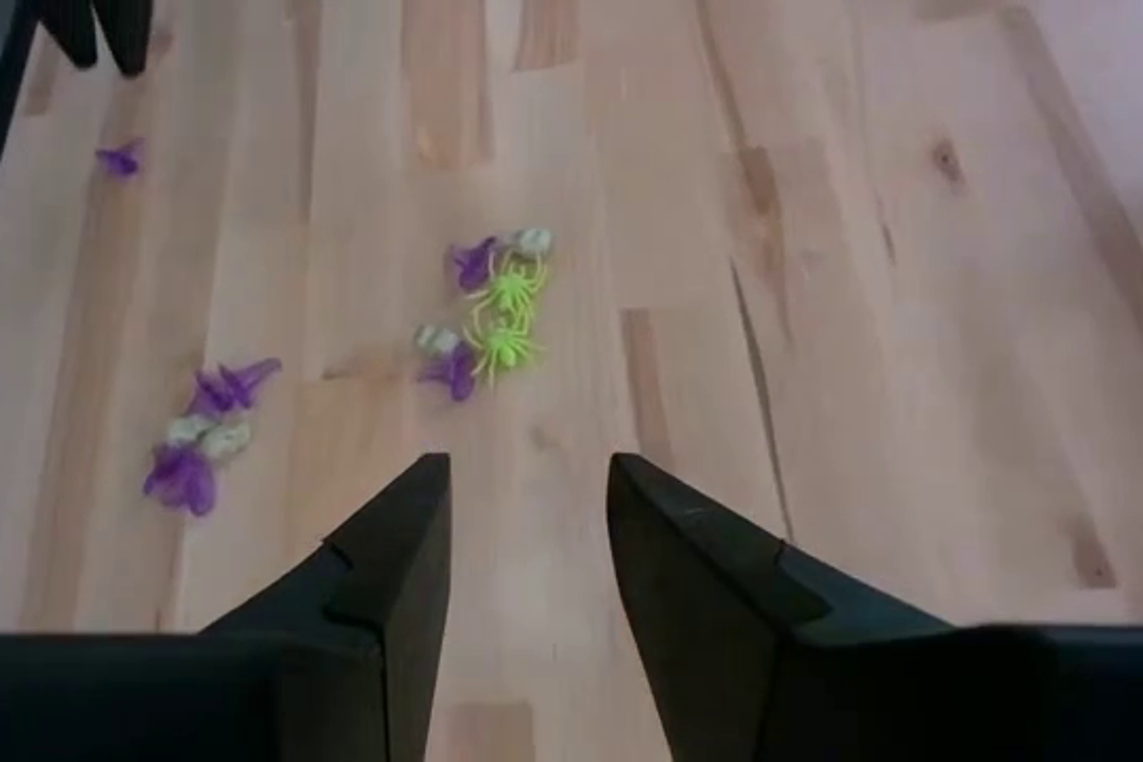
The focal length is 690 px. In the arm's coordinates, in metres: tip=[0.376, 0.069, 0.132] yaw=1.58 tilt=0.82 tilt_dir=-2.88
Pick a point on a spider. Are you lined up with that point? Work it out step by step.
Spider: at (500, 341)
Going straight down, the gripper lands at: (619, 595)
Gap right in the image ≈ -0.036 m
Gap up in the image ≈ 0.093 m
Image right, in the arm's axes = (cos(yaw), sin(yaw)) = (cos(1.58), sin(1.58)) = (-0.009, 1.000)
Image up, in the arm's axes = (-sin(yaw), cos(yaw)) = (-1.000, -0.009)
Move = gap right × image right + gap up × image up = -0.036 × (-0.009, 1.000) + 0.093 × (-1.000, -0.009) = (-0.093, -0.037) m
Target = tip + move = (0.376, 0.069) + (-0.093, -0.037) = (0.283, 0.032) m
Distance to move = √((-0.093)² + (-0.037)²) = 0.100 m
Lined up (within 0.02 m)? 0.100 ≥ 0.02, so no
